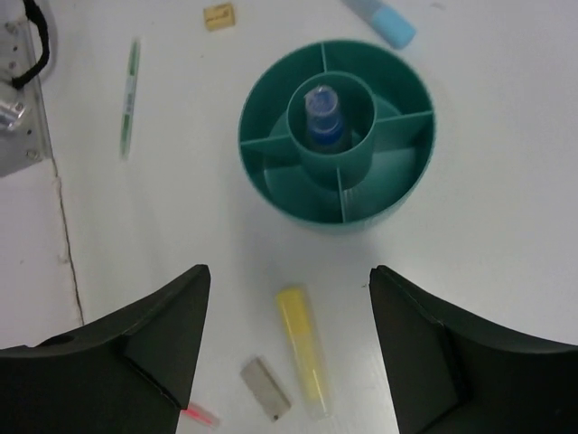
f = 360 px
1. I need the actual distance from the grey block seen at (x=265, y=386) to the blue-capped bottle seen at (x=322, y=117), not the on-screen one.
approximately 24.9 cm
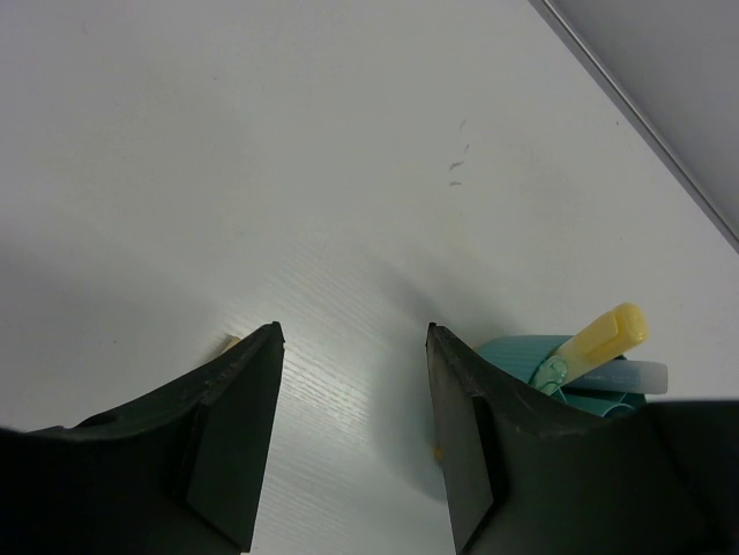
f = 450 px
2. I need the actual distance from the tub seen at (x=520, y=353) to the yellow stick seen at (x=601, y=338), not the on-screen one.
approximately 7.0 cm
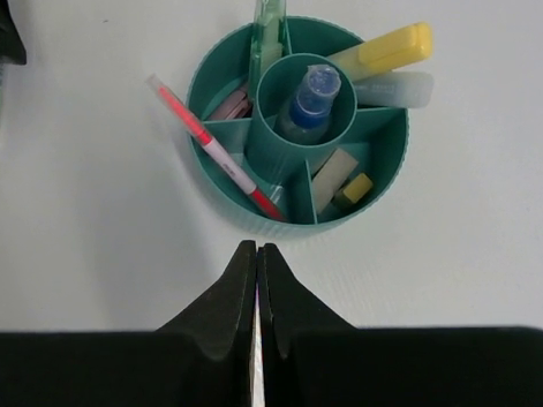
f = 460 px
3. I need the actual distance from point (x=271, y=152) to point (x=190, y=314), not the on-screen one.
approximately 21.0 cm
